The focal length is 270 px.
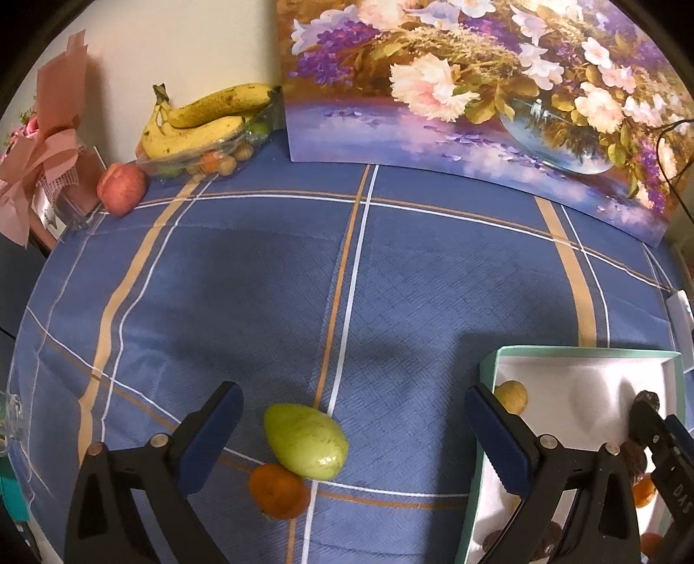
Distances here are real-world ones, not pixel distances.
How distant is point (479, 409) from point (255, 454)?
134 millimetres

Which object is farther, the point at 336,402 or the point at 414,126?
the point at 414,126

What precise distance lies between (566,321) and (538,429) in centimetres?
9.0

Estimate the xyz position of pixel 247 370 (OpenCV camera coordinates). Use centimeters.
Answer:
(-7.0, 4.4, 16.7)

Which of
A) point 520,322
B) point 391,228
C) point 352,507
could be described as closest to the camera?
point 352,507

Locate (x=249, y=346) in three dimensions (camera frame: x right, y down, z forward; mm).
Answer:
(-71, 29, 174)

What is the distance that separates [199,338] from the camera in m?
0.18

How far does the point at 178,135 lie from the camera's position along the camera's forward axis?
23.0 centimetres

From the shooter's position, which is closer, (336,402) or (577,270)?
(336,402)

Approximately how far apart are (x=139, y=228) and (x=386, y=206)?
0.30 metres

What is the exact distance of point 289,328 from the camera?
0.587 ft

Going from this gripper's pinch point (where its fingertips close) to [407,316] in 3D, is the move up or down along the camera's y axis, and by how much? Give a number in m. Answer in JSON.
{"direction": "up", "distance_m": 0.027}

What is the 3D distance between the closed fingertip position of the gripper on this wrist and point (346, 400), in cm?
3.6

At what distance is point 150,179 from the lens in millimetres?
289

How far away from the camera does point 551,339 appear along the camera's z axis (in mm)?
160

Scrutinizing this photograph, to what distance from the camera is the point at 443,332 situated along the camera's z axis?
171mm

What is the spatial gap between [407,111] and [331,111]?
7.6cm

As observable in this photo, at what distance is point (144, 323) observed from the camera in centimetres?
18.4

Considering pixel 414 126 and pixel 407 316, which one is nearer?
pixel 407 316

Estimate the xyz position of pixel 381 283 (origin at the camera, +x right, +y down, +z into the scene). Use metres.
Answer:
(0.021, -0.016, 0.190)

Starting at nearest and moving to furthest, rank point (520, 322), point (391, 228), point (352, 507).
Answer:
1. point (352, 507)
2. point (520, 322)
3. point (391, 228)

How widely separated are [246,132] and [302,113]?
6.8 centimetres

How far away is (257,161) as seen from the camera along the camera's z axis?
0.28 meters

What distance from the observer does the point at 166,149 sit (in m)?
0.23

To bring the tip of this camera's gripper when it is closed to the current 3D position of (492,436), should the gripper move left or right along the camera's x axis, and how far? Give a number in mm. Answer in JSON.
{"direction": "right", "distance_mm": 51}

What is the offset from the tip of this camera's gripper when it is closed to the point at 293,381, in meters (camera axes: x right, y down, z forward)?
(-0.037, 0.014, 0.033)

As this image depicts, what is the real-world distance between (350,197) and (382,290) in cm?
10.4
